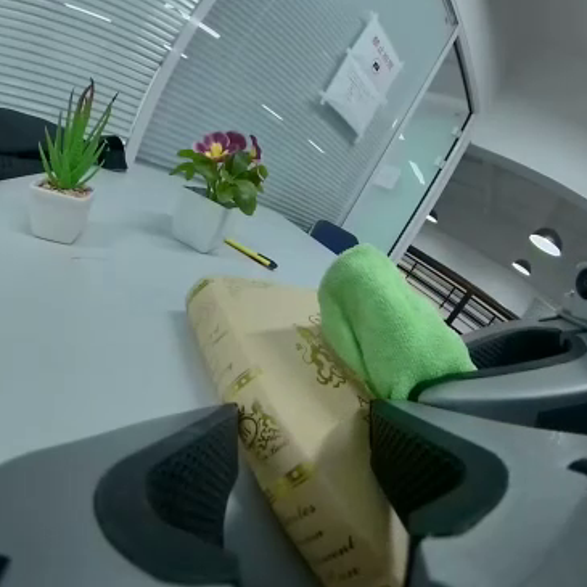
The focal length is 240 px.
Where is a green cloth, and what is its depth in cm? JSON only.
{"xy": [383, 330], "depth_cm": 9.8}
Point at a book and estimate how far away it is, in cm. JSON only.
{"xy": [269, 361], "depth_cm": 11.5}
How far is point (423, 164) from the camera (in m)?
1.695
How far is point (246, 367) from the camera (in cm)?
11.0
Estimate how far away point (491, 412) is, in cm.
6.8
